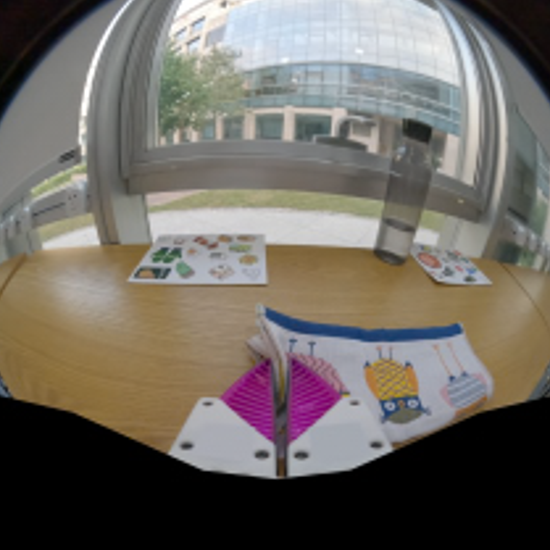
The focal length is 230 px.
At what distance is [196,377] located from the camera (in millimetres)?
197

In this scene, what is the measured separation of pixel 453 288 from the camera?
0.339 metres

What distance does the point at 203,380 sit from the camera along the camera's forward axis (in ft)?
0.644

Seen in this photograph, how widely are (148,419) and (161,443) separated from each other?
2.7cm

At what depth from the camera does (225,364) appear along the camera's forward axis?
21.4cm

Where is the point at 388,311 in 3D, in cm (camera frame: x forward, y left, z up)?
(28.5, -15.4, -5.1)

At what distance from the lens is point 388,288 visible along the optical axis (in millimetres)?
331

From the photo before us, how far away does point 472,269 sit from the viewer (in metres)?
0.396

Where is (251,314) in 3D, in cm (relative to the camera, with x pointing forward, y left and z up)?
(27.8, 2.9, -4.8)

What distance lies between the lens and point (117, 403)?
154 millimetres

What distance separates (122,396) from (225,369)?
0.374 ft

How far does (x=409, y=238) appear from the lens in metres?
0.360

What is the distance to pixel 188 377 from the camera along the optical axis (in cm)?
19.6

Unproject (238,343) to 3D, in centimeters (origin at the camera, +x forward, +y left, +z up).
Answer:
(23.9, 4.0, -7.4)
